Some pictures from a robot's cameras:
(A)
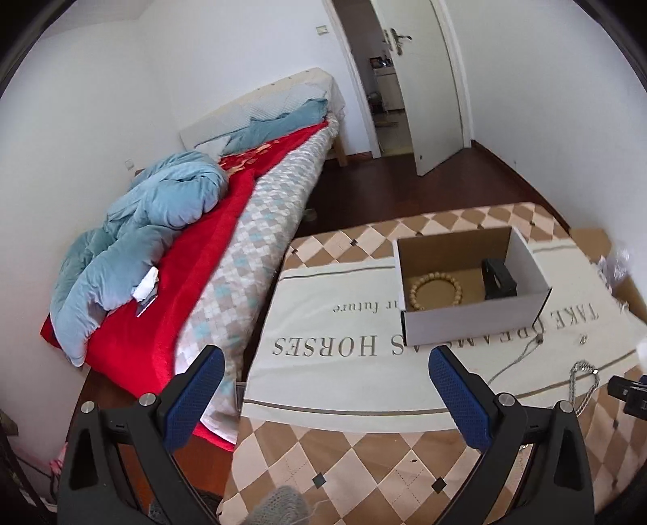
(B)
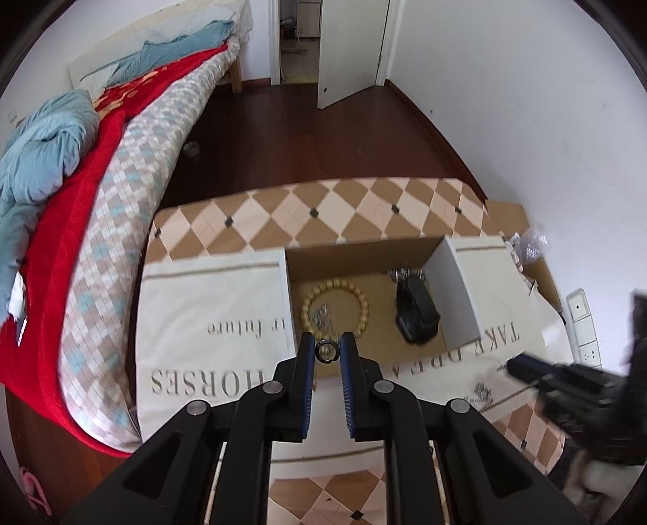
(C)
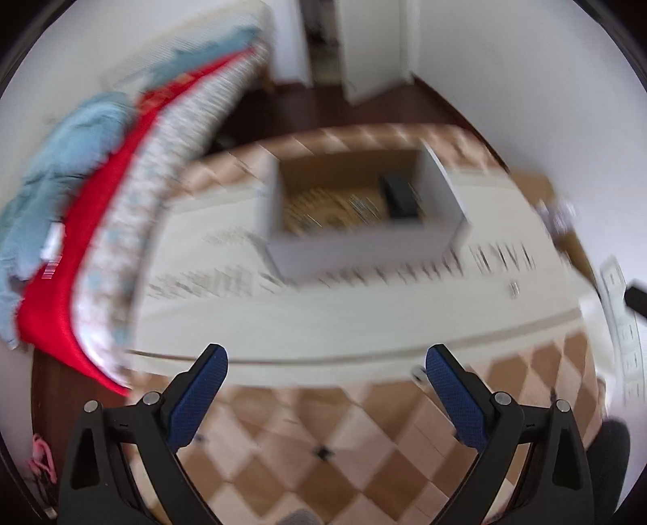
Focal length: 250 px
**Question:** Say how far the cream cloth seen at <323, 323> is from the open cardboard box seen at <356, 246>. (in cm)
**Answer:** 7.9 centimetres

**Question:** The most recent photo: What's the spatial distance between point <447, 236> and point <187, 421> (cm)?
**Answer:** 21.6 centimetres

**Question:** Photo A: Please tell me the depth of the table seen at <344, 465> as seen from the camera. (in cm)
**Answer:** 19.7 centimetres

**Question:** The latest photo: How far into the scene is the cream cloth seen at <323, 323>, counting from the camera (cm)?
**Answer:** 22.9 centimetres

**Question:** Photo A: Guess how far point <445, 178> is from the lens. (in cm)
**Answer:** 145.4 centimetres

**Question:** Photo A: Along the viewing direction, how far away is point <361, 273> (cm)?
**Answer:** 39.3 centimetres

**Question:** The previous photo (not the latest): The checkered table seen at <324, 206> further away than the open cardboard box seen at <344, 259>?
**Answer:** yep

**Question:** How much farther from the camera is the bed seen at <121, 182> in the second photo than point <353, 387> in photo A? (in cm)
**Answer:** 8.2 centimetres

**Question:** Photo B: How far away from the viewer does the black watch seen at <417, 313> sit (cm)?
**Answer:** 23.4 centimetres

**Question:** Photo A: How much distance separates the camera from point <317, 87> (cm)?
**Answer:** 153.7 centimetres

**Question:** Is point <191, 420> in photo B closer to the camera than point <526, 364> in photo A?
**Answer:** yep

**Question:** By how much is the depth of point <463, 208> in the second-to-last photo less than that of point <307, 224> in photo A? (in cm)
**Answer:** 111.1 centimetres

